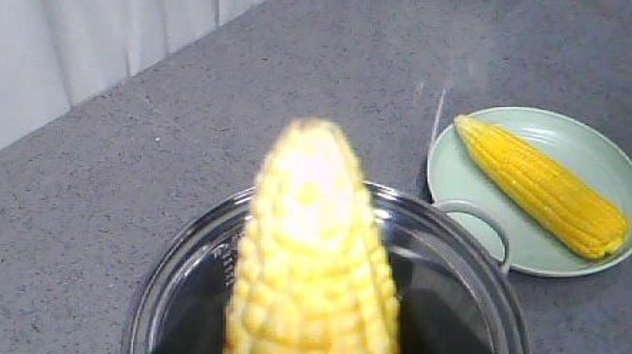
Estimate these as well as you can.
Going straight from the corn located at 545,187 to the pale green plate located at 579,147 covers 9.8 cm.
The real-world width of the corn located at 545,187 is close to 5.0 cm.
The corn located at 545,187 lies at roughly 61.2 cm from the camera.
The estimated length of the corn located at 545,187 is 17.9 cm.
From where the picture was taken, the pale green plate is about 68.4 cm away.
